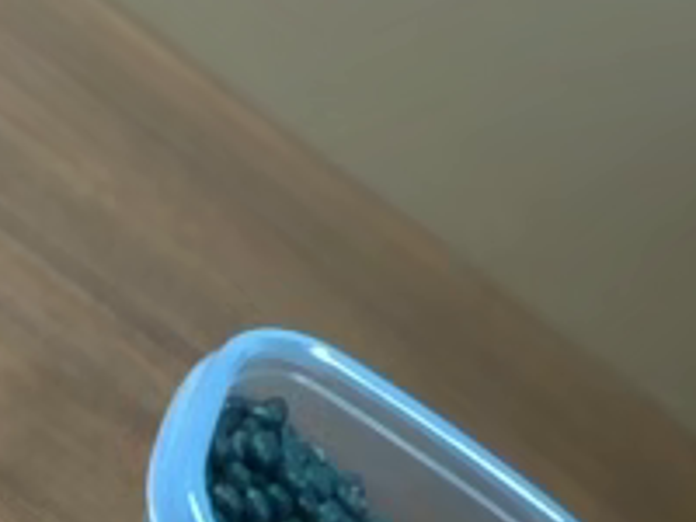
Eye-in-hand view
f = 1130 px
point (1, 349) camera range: 369mm
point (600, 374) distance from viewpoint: 664mm
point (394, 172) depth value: 646mm
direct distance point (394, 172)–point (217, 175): 134mm
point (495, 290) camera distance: 657mm
